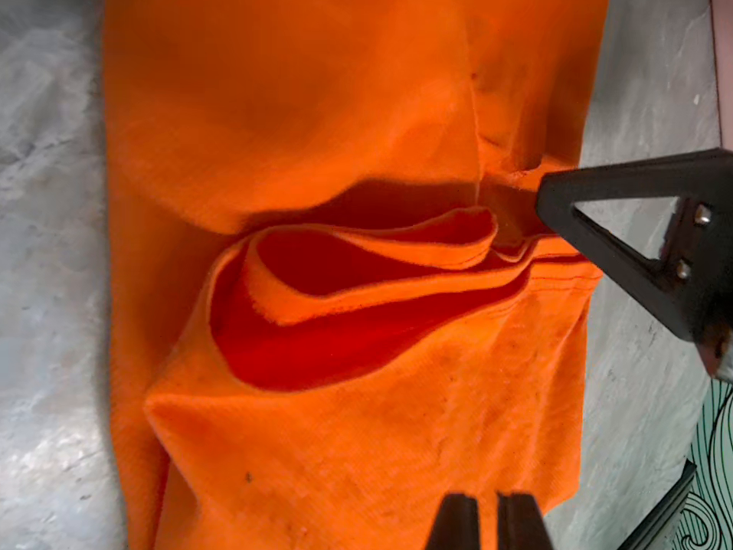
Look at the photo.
which farther the point at 639,101 or the point at 188,334: The point at 639,101
which farther the point at 496,162 or the point at 249,336: The point at 496,162
which farther the point at 93,311 or the point at 27,27: The point at 93,311
Euclidean the point at 606,491–the point at 27,27: 19.6 inches
viewer distance to the point at 606,491: 17.8 inches
